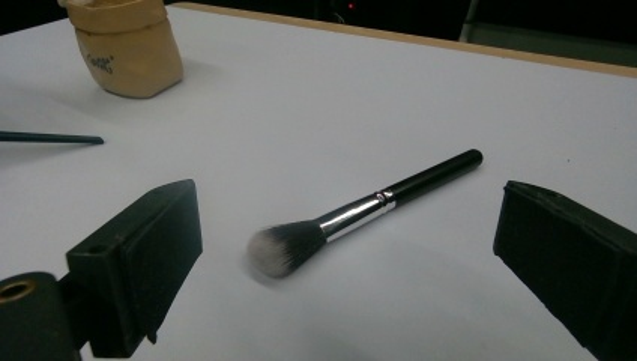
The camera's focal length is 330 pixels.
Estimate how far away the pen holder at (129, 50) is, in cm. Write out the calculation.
Real size ≈ 7.8 cm
Opposite edges: (83, 57), (170, 29)
Apparent size = √((170 − 83)² + (57 − 29)²) = 91 px
Depth = focal length × real size / apparent size = 330 × 7.8 / 91 = 28.3 cm
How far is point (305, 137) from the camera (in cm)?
24.1
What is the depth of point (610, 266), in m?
0.06
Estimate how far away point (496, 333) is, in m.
0.13
